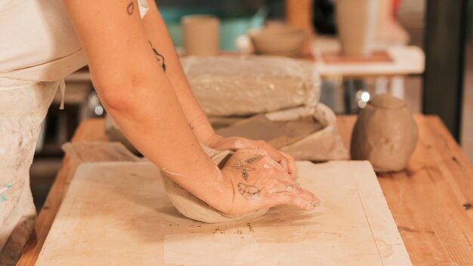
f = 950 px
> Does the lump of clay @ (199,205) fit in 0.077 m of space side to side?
no
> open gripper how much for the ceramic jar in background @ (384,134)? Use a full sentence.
A grasp on the ceramic jar in background @ (384,134) requires a jaw opening of about 0.12 m.
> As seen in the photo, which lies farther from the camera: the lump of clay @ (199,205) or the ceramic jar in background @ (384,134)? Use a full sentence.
Between the lump of clay @ (199,205) and the ceramic jar in background @ (384,134), the more distant from the lens is the ceramic jar in background.
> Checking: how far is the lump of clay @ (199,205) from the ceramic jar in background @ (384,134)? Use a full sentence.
The ceramic jar in background @ (384,134) lies at a distance from the lump of clay @ (199,205) of about 0.50 m.
